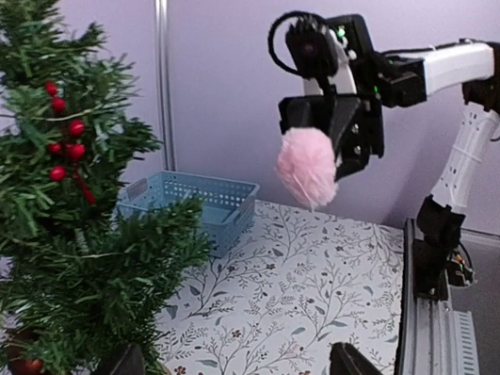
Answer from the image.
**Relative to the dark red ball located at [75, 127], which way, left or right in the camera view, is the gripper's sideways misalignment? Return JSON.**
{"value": "right"}

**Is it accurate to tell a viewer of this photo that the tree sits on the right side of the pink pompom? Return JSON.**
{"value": "no"}

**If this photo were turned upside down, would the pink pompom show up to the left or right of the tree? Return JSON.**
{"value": "left"}

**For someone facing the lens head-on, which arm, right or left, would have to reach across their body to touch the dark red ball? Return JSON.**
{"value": "left"}

